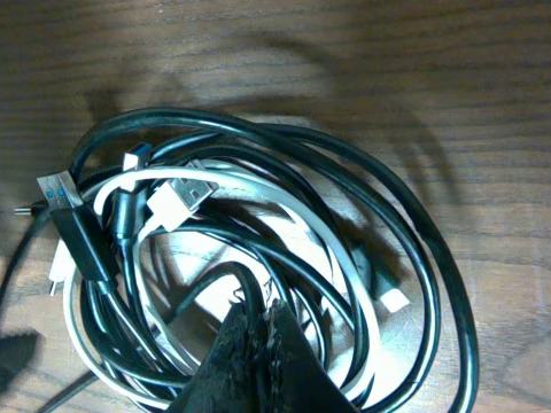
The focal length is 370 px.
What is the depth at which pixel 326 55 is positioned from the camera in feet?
0.394

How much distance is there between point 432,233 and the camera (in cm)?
11.3

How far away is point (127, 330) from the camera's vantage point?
143 millimetres

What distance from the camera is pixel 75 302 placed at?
15.3 cm

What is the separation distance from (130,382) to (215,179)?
0.097 m

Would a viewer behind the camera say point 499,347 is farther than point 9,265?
No

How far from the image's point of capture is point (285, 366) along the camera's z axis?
0.061 metres

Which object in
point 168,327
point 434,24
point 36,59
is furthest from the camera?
point 168,327

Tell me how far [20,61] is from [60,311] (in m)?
0.112

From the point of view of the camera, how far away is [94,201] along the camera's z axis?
0.115m

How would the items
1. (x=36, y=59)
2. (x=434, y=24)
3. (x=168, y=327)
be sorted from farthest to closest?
1. (x=168, y=327)
2. (x=36, y=59)
3. (x=434, y=24)

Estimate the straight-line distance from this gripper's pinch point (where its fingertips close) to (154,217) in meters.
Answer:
0.051

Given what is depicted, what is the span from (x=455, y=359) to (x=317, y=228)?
8.1 cm

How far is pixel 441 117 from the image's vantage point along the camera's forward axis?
121 millimetres

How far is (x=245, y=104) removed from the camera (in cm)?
12.9

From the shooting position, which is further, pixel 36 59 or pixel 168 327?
pixel 168 327

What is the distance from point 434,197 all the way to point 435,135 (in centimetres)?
2.1

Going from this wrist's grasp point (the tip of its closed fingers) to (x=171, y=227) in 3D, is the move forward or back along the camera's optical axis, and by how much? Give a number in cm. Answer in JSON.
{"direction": "forward", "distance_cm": 2.4}

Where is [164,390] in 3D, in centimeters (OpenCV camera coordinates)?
(-4.4, 7.3, 14.5)

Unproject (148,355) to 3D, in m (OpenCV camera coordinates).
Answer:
(-0.050, 0.058, 0.143)

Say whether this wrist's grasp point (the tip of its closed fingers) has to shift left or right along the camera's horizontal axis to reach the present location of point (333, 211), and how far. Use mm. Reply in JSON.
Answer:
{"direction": "right", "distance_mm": 27}

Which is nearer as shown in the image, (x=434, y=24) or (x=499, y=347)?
(x=434, y=24)

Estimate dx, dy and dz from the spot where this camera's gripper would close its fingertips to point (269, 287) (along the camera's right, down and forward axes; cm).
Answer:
(0.3, -0.3, 5.1)

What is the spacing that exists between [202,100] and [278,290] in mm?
74

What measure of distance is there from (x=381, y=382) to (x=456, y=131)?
0.102m

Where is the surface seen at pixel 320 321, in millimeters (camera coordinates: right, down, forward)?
(17, 43, 140)

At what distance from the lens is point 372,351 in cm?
12.7
